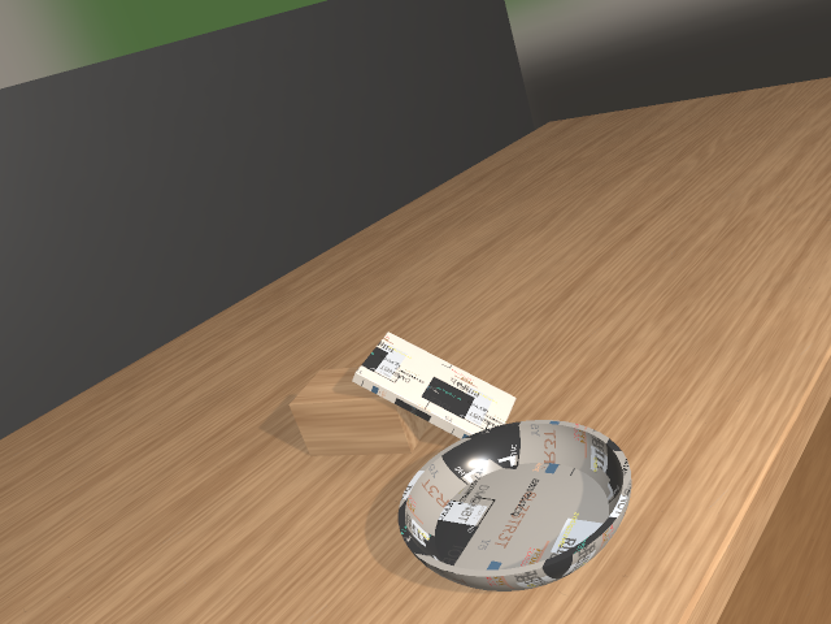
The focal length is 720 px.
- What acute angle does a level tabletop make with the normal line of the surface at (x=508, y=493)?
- 90 deg
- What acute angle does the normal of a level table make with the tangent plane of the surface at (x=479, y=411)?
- 53 deg
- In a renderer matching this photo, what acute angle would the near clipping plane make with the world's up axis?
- 21 deg
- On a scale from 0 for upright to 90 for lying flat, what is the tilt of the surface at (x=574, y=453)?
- 34 deg
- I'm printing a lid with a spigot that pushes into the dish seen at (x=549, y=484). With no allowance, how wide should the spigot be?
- 4.6 inches
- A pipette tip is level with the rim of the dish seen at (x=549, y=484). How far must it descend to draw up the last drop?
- 0.8 inches
